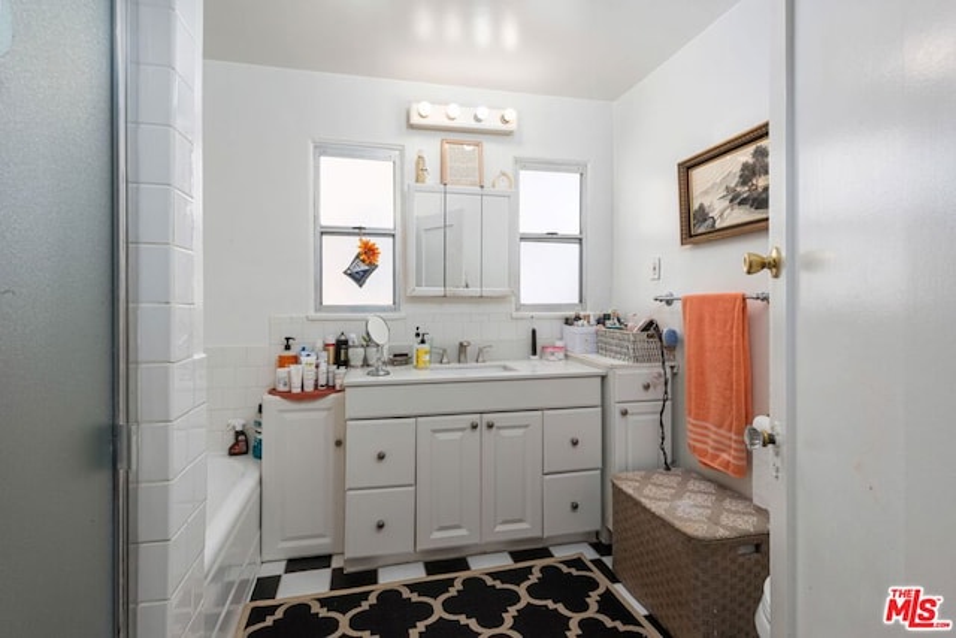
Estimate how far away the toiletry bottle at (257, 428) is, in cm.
231.1
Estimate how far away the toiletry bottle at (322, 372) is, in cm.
218.9
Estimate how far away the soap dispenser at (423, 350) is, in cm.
246.5
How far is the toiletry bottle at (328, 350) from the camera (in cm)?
239.1
